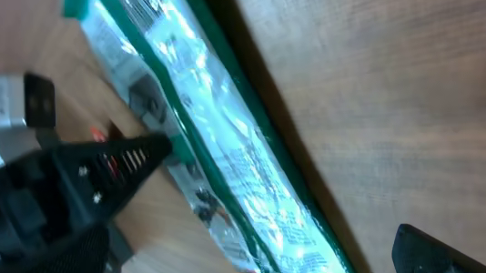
Prompt: How much further along its pointing direction must the tool tip go to reach the level of the green packet? Answer in centimetres.
Response: 10.0

Prompt: What two moves in the plane perpendicular to the gripper's axis would put the TCP in line with the green packet? Answer in centimetres. Count left and up as positive.
Response: 5.3, 4.4

